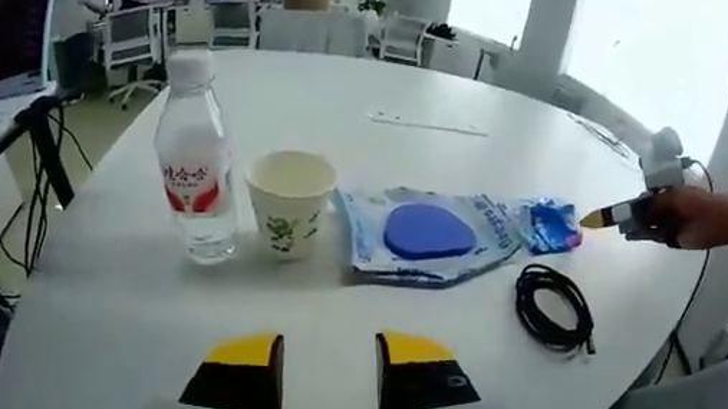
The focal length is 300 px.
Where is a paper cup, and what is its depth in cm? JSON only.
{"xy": [290, 203], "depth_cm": 22.4}
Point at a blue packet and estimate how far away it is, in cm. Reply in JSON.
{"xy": [549, 223], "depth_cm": 35.0}
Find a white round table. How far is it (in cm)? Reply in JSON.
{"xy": [135, 335], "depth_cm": 18.6}
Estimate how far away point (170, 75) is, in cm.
16.1
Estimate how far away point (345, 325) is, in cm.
22.9
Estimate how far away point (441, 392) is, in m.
0.070
